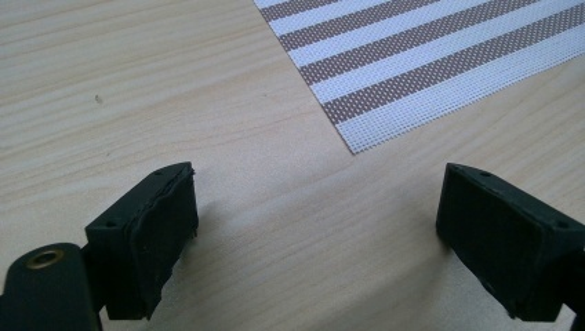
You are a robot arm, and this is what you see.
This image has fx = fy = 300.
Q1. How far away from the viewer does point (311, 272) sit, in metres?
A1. 0.096 metres

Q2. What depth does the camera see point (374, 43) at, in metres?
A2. 0.142 metres

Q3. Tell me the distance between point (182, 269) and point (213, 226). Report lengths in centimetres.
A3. 1.6 centimetres

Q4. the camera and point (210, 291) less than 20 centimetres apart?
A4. Yep

